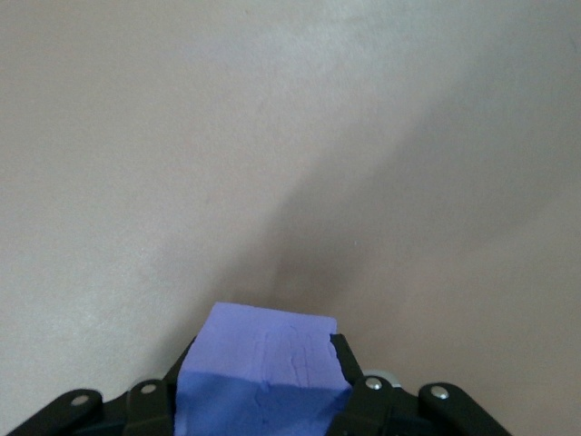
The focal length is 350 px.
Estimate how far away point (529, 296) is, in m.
0.23
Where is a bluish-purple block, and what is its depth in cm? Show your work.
Pixel: (260, 370)
Edge pixels: (181, 369), (339, 369)
Span in the image = 339 - 181 = 158 px
Actual span ≈ 5.6 cm
Depth = focal length · actual span / span in the image = 350 · 5.6 / 158 = 12.4 cm
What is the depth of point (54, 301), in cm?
23.1
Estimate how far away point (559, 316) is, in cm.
23.4
